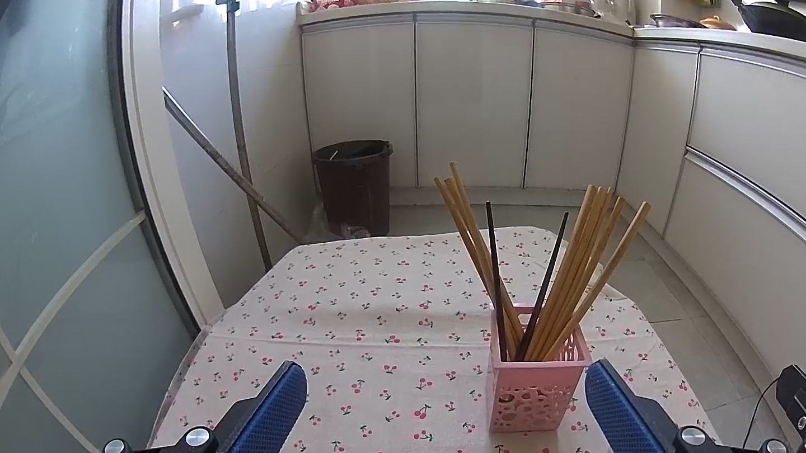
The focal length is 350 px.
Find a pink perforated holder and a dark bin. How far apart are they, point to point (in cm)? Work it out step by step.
Pink perforated holder: pixel (526, 395), depth ≈ 26.3 cm
Dark bin: pixel (352, 170), depth ≈ 93.7 cm
Gap across the image ≈ 51.0 cm
Depth gap = 93.7 - 26.3 = 67.4 cm
Distance = √(gap across the image² + depth gap²) = √(51.0² + 67.4²) = 84.5 cm
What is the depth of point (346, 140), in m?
1.151
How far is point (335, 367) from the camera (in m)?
0.362
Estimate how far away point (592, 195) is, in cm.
28.9
